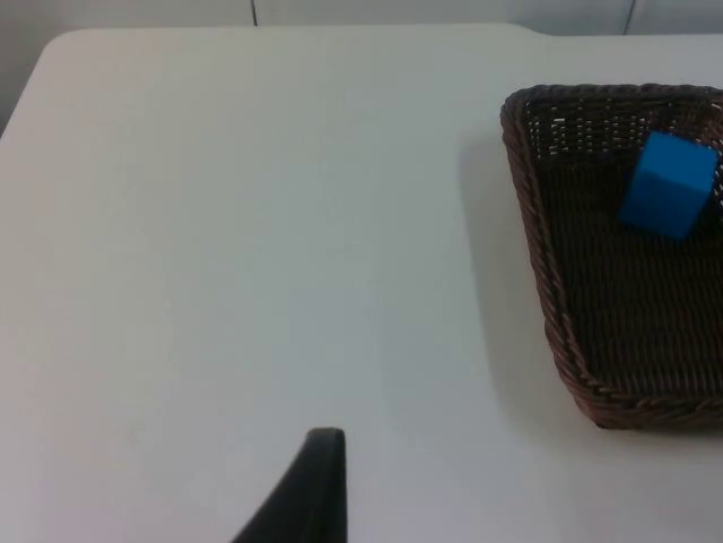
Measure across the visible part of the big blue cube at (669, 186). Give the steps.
Actual span ≈ 7.0 cm
Opposite edges: (654, 233), (686, 140)
Span in pixels = √((686 - 654)² + (233 - 140)²) = 98 px
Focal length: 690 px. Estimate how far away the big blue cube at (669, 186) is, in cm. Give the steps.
Depth = focal length × actual span / span in pixels = 690 × 7.0 / 98 = 49.3 cm
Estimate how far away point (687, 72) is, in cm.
68.6
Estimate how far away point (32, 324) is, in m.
0.488
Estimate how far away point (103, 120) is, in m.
0.636
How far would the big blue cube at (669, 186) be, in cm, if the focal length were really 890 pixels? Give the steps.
Depth = focal length × actual span / span in pixels = 890 × 7.0 / 98 = 63.6 cm
